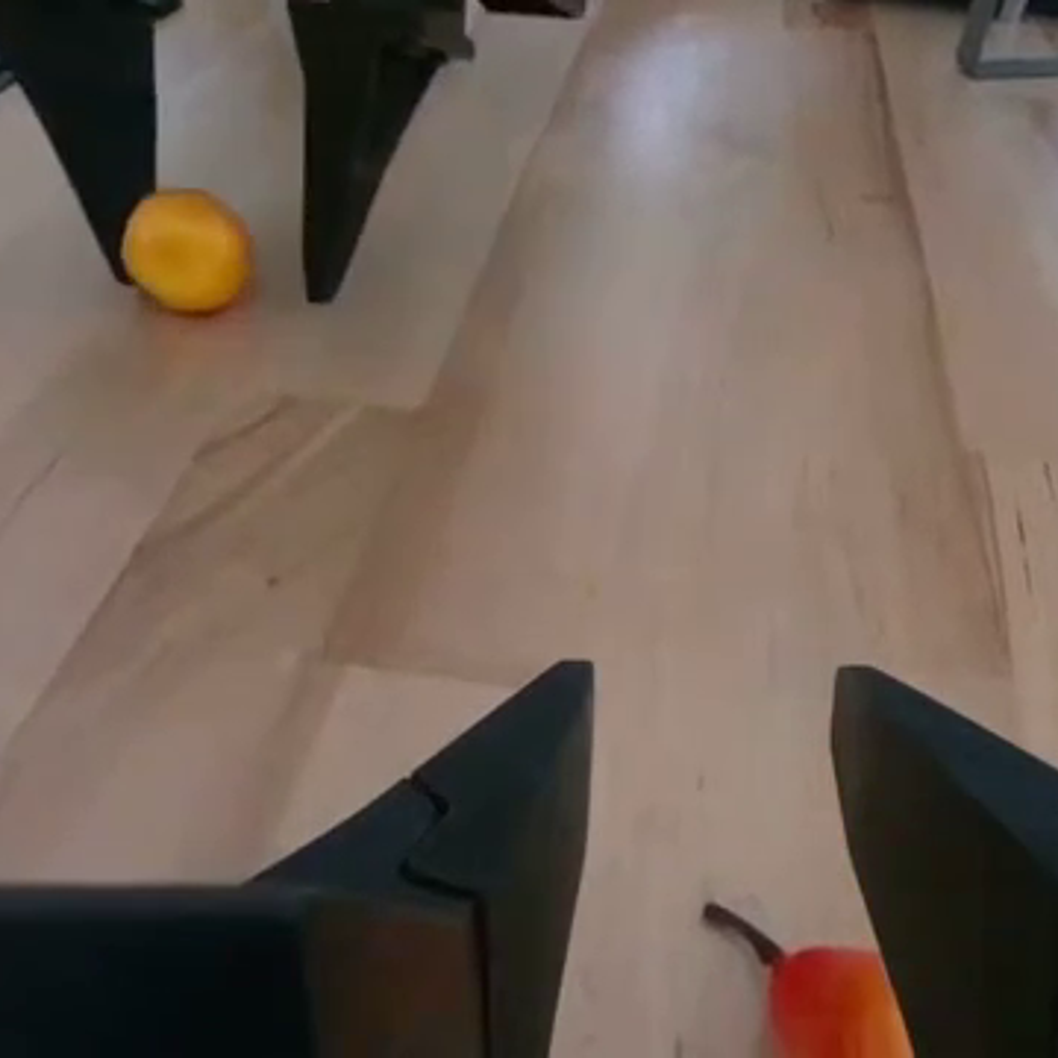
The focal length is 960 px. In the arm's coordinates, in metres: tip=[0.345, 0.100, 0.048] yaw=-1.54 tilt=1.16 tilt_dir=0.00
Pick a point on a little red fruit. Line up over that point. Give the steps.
Little red fruit: pixel (841, 1003)
Where the gripper would land: (675, 937)
Error right in the image ≈ 0.019 m
Error up in the image ≈ -0.019 m
Image right, in the arm's axes = (cos(yaw), sin(yaw)) = (cos(-1.54), sin(-1.54)) = (0.031, -1.000)
Image up, in the arm's axes = (-sin(yaw), cos(yaw)) = (1.000, 0.031)
Move = error right × image right + error up × image up = 0.019 × (0.031, -1.000) + (-0.019) × (1.000, 0.031) = (-0.018, -0.020) m
Goal = tip + move = (0.345, 0.100) + (-0.018, -0.020) = (0.327, 0.080) m
Length of the move = √((-0.018)² + (-0.020)²) = 0.027 m
Lined up before moving (within 0.02 m)? 0.027 ≥ 0.02, so no
